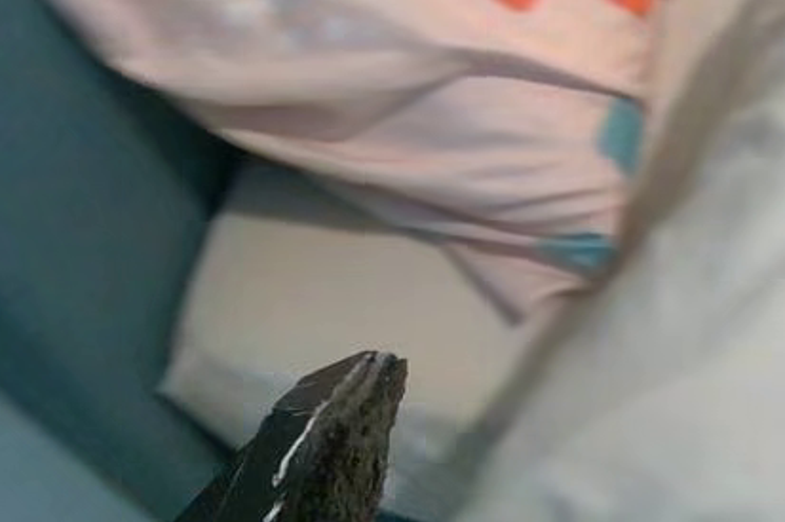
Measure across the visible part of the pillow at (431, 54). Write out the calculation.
Actual span ≈ 31.5 cm
Edge pixels: (99, 54), (650, 54)
Apparent span = 650 - 99 = 551 px
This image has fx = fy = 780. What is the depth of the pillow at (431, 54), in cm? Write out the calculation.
Depth = focal length · actual span / apparent span = 780 · 31.5 / 551 = 44.6 cm
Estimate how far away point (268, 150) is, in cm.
43.8
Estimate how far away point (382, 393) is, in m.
0.108
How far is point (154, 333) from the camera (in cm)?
50.0
